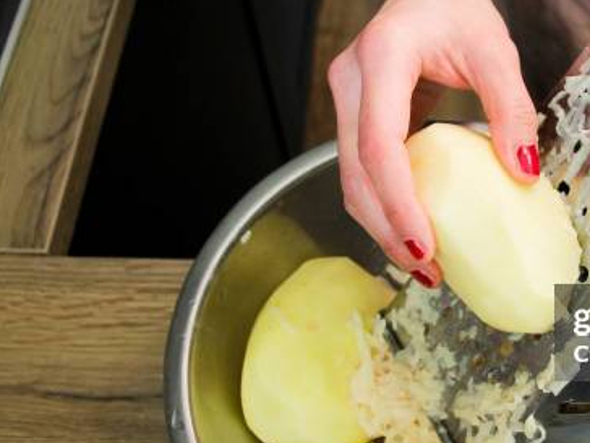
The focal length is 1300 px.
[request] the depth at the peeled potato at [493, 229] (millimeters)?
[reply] About 494 mm
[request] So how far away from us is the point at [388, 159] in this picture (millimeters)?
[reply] About 500 mm
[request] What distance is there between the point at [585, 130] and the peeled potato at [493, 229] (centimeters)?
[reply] About 5.8 cm
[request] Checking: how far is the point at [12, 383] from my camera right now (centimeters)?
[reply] About 61.0 cm
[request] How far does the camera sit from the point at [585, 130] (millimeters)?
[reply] About 515 mm
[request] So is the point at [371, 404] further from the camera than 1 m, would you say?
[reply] No
